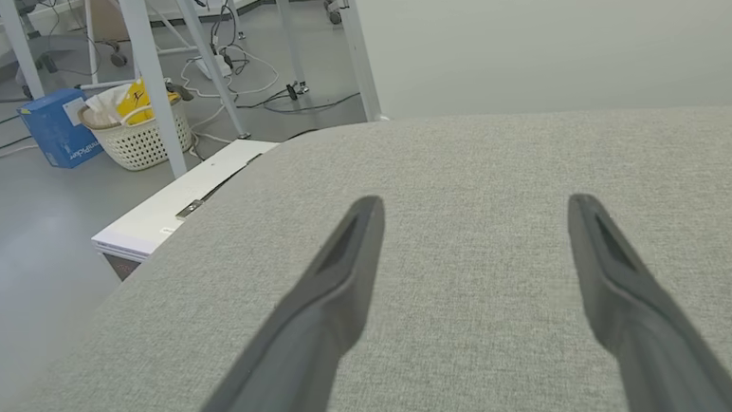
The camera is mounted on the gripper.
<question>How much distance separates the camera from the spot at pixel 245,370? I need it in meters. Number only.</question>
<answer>0.070</answer>
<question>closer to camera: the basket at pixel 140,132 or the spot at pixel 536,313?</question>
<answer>spot at pixel 536,313</answer>
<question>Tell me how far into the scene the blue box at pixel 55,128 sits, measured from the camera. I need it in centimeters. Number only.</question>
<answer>157.9</answer>
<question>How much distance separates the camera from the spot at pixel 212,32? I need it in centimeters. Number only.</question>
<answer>227.6</answer>
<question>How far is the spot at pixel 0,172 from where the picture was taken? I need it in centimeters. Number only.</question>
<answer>187.7</answer>
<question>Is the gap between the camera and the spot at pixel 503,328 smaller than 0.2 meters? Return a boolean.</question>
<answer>false</answer>
